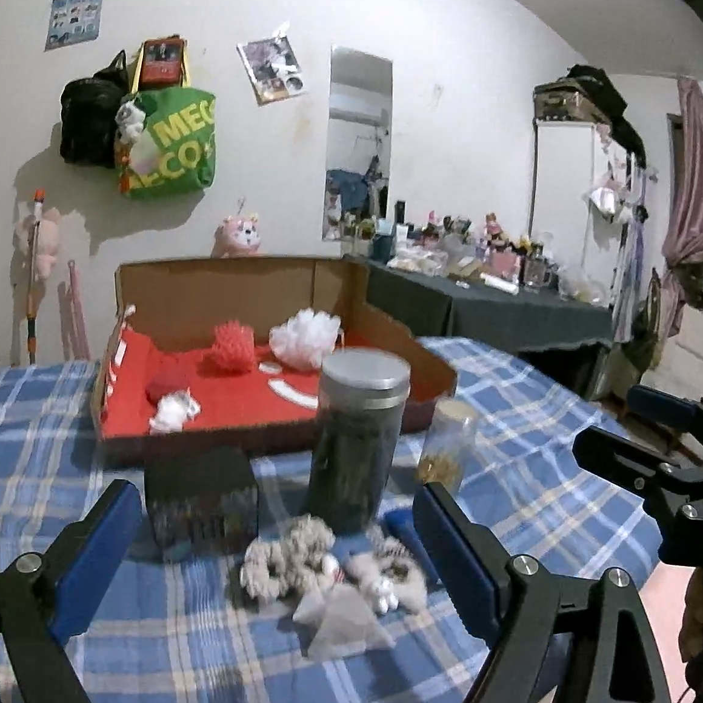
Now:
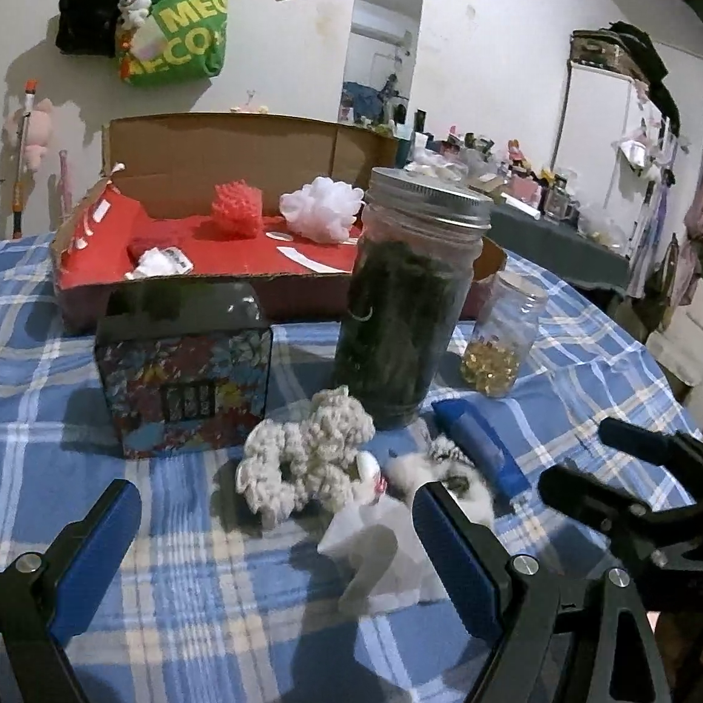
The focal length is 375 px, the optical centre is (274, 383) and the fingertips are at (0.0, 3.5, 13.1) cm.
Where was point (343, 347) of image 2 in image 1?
[313, 482]
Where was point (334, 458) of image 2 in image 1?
[304, 561]
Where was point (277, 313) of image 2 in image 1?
[268, 448]
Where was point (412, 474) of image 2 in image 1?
[363, 568]
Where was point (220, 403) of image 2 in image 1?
[227, 529]
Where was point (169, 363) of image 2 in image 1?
[193, 507]
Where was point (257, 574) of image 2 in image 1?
[256, 635]
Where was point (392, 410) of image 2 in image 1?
[351, 522]
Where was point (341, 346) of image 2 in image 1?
[312, 478]
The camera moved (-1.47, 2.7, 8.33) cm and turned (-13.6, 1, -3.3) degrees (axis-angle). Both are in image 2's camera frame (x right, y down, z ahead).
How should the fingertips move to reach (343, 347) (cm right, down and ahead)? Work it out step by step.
Match in image 1: (313, 482)
Lens distortion: too large to triangulate
Depth ~ 18.8 cm
Right of the camera = (x - centre x) * depth / focal length = (343 - 274) * 18.8 / 375 = 3.5 cm
Down from the camera = (y - centre y) * depth / focal length = (347 - 383) * 18.8 / 375 = -1.8 cm
Offset = (right, down, depth) - fingertips = (3.5, -1.8, 18.8) - (0.0, 3.5, 13.1) = (3.5, -5.3, 5.7) cm
Between the fingers? no
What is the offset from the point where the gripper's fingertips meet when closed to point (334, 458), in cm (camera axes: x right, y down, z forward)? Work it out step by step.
Match in image 1: (304, 561)
Lens distortion: large, but it has little effect on this depth
With the camera's turn undone = (304, 561) rotated by (13.6, -1, 3.3) degrees = (288, 462)
Disparity in x = 288 - 334 = -46 px
Pixels from centre = 288 - 274 = 14 px
Depth = (focal length * move right - pixels from centre * move ahead) / disparity = (375 * (-1.47) - 14 * 8.33) / (-46) = (-551.25 - 116.62) / (-46) = -667.87 / (-46) = 14.5 cm
Right of the camera = (x - centre x) * depth / focal length = (334 - 274) * 14.5 / 375 = 2.3 cm
Down from the camera = (y - centre y) * depth / focal length = (458 - 383) * 14.5 / 375 = 2.9 cm
Offset = (right, down, depth) - fingertips = (2.3, 2.9, 14.5) - (0.0, 3.5, 13.1) = (2.3, -0.6, 1.4) cm
Between the fingers? no
